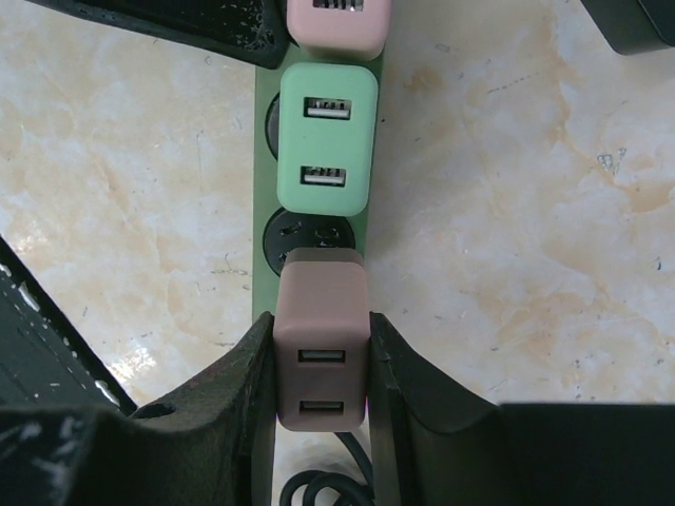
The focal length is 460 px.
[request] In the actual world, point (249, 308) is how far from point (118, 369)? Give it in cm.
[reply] 8.3 centimetres
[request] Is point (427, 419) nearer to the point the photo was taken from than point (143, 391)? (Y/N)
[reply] Y
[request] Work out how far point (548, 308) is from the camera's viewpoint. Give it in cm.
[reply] 22.0 centimetres
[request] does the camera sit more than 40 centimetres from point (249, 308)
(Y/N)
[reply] N
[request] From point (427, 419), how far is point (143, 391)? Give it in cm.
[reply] 22.3 centimetres
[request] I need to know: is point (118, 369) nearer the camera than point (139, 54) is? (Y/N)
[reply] N
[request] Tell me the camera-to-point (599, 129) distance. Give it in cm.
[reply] 19.1 centimetres
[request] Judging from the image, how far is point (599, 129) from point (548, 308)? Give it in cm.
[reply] 8.5 centimetres
